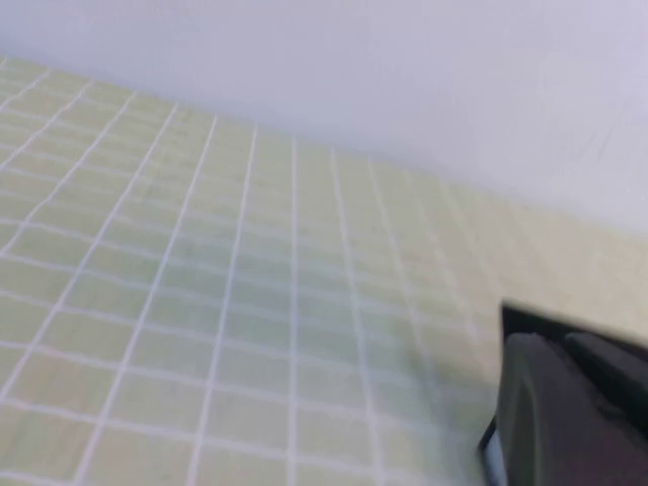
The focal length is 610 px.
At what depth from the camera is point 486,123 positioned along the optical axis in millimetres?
753

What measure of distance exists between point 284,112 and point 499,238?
11.68 inches

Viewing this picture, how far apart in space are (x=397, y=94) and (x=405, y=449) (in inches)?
19.04

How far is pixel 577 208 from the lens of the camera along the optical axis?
0.809 meters

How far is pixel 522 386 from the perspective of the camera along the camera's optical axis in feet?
0.337

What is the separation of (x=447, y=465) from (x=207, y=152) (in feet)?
1.341

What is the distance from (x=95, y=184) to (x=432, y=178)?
0.413m

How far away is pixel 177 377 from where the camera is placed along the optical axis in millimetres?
356

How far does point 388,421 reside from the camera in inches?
14.73

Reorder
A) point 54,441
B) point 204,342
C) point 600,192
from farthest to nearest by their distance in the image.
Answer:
point 600,192 → point 204,342 → point 54,441

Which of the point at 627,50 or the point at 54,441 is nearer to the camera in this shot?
the point at 54,441

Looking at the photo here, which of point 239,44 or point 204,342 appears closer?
point 204,342

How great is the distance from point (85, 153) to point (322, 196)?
22.8cm

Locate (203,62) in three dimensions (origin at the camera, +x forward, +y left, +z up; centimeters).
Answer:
(71.5, 13.6, 22.0)

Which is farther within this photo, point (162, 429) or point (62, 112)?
point (62, 112)

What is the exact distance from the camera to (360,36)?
2.289ft

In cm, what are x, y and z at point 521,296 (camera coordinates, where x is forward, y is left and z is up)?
(55.8, -18.3, -4.1)

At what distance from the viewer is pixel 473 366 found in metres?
0.448

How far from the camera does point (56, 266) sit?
411 millimetres

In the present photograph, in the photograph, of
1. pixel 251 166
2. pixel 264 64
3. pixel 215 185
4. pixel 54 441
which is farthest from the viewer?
pixel 264 64

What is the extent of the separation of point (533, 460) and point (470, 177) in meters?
0.726

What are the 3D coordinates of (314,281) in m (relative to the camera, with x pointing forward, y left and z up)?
(0.484, 0.004, -0.025)

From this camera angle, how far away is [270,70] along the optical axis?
71.9 cm
